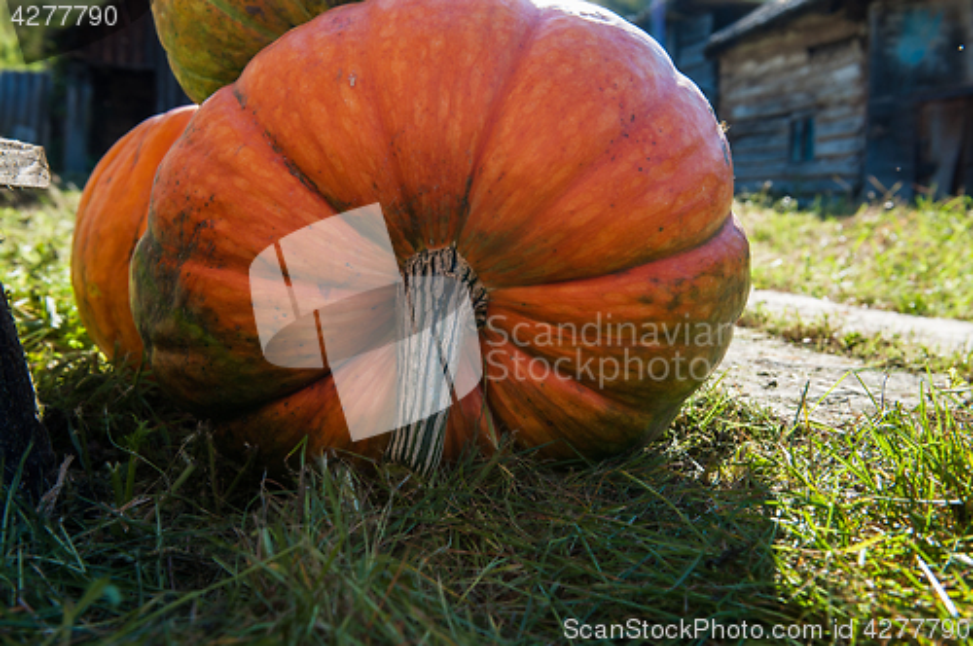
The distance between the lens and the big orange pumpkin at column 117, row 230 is 4.1 feet.
